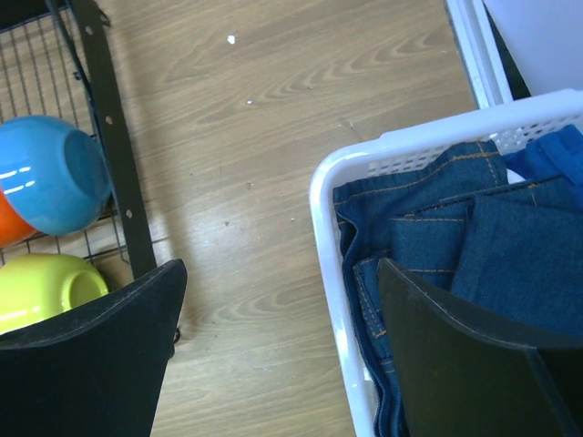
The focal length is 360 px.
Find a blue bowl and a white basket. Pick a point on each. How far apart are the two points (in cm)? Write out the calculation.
Blue bowl: at (56, 184), depth ~ 30.2 cm
White basket: at (513, 123), depth ~ 25.9 cm
Gap across the image ~ 36.6 cm
Depth gap = 30.2 - 25.9 = 4.3 cm
Total distance = sqrt(gap across the image**2 + depth gap**2) = sqrt(36.6**2 + 4.3**2) = 36.9 cm
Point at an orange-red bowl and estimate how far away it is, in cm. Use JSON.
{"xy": [15, 229], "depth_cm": 33.7}
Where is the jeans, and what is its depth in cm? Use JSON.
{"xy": [407, 218], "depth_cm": 26.6}
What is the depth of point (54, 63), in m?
0.417
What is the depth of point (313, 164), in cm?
37.7
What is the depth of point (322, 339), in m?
0.371
